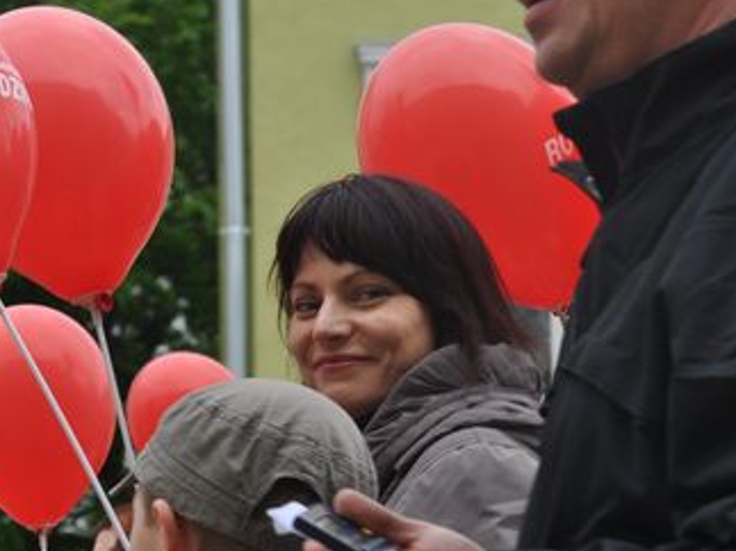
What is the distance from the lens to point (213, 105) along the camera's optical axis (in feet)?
77.5

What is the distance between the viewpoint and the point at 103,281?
5074 millimetres

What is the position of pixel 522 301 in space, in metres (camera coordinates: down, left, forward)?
(0.06, -0.36, 5.38)

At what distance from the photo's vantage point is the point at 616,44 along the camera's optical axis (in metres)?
2.17

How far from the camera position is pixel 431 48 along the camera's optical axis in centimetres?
536

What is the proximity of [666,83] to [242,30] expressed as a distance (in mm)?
15353

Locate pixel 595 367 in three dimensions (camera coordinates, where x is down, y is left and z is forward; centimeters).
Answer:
(8, -19, 195)

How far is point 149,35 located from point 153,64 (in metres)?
0.37

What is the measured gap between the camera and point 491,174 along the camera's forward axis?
5.21 metres

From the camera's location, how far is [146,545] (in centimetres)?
298

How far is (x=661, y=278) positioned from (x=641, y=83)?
28 cm

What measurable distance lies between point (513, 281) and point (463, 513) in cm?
191

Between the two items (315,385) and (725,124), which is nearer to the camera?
(725,124)

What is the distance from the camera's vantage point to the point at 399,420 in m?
3.68

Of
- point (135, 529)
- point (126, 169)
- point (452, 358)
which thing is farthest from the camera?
point (126, 169)

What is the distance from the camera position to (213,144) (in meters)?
24.1

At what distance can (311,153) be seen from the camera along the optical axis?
56.2 ft

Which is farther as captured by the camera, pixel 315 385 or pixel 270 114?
pixel 270 114

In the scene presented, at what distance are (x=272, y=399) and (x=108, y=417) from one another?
10.2 feet

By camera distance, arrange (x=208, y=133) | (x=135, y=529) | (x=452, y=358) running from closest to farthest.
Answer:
1. (x=135, y=529)
2. (x=452, y=358)
3. (x=208, y=133)

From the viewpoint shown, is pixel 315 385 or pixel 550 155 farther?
pixel 550 155

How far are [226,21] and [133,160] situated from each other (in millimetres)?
12053

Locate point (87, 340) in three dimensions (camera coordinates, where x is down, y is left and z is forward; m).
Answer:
(0.17, 0.72, 5.90)
